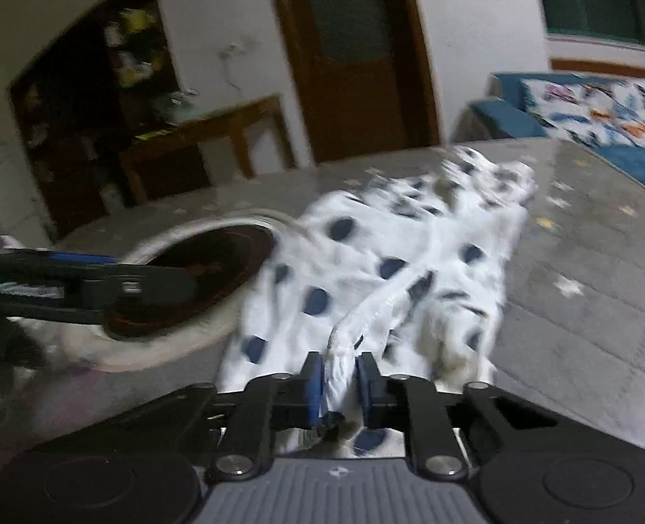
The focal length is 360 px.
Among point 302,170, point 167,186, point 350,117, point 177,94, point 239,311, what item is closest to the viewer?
point 239,311

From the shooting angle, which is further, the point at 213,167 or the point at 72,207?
the point at 72,207

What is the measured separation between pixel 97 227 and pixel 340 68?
214.1 cm

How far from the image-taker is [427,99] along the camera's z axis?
6.769ft

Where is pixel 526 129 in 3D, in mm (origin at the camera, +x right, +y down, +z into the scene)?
(838, -558, 1234)

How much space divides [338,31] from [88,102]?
2839 mm

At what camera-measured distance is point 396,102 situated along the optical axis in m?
2.341

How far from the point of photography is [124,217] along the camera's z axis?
0.734 m

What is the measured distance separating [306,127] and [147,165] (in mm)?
1490

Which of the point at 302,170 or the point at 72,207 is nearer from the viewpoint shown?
the point at 302,170

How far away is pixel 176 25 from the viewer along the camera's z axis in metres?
2.075

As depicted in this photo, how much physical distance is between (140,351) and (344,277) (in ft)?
0.684

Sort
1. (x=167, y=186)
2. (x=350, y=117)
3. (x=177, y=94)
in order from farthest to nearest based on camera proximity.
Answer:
(x=167, y=186)
(x=350, y=117)
(x=177, y=94)

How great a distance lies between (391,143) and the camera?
250.7 cm

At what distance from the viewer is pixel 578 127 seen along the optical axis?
1512 millimetres

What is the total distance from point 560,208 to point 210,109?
102.44 inches

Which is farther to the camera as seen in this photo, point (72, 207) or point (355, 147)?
point (72, 207)

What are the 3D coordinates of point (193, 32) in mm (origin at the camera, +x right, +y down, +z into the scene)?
(-956, -1680, 2099)

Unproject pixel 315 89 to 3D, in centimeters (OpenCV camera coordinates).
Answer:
(-5.9, -123.6, 234.7)

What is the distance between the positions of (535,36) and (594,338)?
2391 millimetres

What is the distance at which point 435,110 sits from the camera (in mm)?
2088

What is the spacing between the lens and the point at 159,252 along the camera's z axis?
483 mm

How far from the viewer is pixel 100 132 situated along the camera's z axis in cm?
329.9
